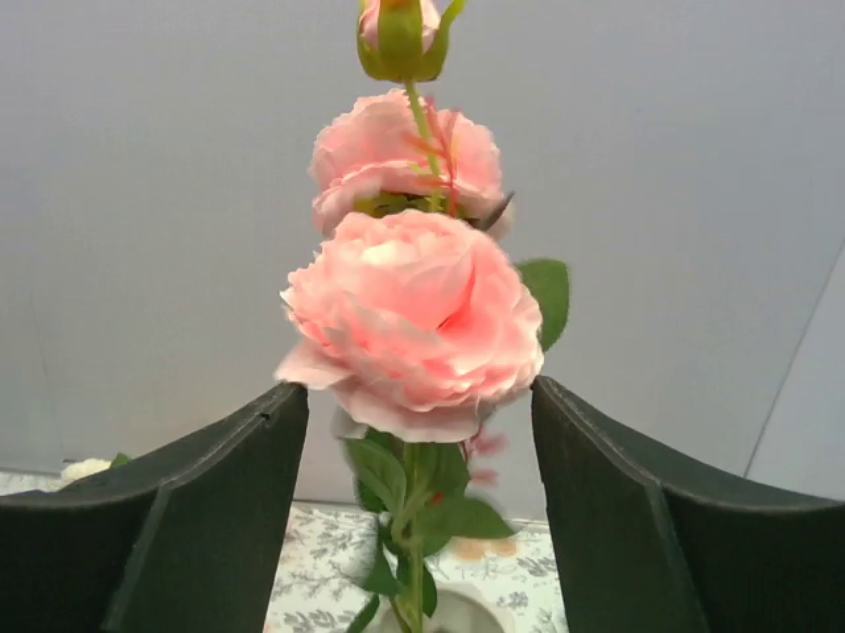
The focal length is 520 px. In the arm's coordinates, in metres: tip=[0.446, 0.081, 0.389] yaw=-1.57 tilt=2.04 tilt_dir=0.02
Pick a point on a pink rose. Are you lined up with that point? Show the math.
Pink rose: at (417, 319)
Spot straight below the gripper: (418, 389)
Gap right in the picture ≈ -0.001 m
Gap up in the picture ≈ -0.006 m (measured in the arm's xy plane; from this camera angle, the point appears above the landing spot)
Picture right, in the arm's axes = (cos(yaw), sin(yaw)) = (cos(-1.57), sin(-1.57)) = (0.001, -1.000)
Picture up, in the arm's axes = (-sin(yaw), cos(yaw)) = (1.000, 0.001)
Move = gap right × picture right + gap up × picture up = -0.001 × (0.001, -1.000) + (-0.006) × (1.000, 0.001) = (-0.006, 0.001) m
Goal = tip + move = (0.446, 0.081) + (-0.006, 0.001) = (0.440, 0.082) m
Length of the move = √((-0.006)² + 0.001²) = 0.006 m
Lined up (within 0.02 m)? 0.006 < 0.02, so yes
